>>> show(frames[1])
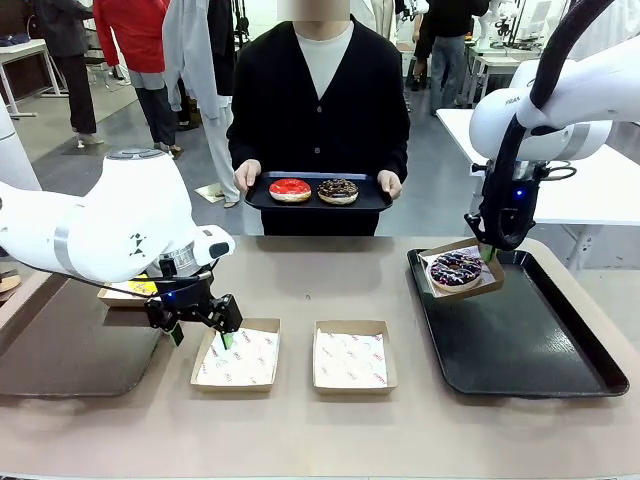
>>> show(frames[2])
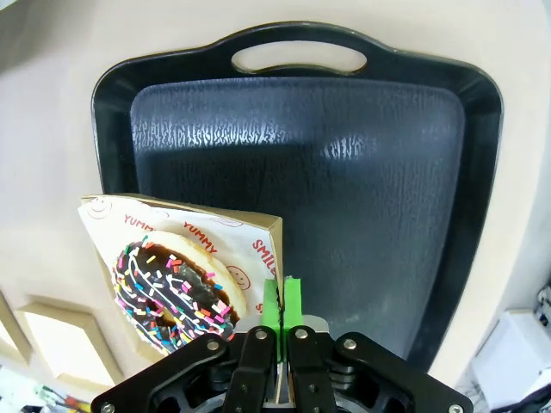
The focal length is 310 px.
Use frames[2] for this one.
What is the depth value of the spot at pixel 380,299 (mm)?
262 mm

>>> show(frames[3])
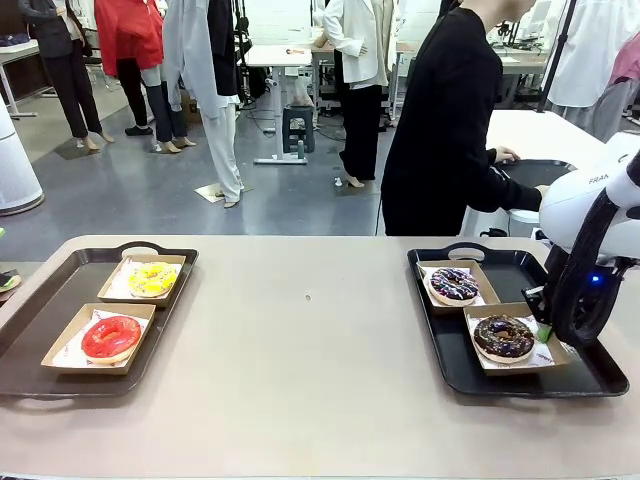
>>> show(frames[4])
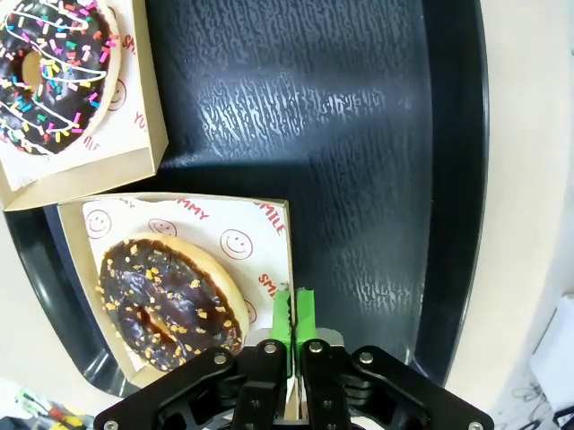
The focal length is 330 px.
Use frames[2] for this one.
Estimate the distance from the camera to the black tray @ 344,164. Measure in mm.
216 mm

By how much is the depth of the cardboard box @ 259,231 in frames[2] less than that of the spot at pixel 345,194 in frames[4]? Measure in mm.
25 mm

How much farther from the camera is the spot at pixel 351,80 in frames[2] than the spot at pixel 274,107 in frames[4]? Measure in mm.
45 mm

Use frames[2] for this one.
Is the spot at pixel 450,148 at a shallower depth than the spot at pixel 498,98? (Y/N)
N

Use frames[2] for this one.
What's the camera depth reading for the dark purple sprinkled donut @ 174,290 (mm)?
146 mm

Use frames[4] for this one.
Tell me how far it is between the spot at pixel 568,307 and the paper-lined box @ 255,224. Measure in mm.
1681 mm

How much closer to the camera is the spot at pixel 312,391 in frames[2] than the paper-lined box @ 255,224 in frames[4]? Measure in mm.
72 mm

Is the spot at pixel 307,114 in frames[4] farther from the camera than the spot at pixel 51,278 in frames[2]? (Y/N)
N

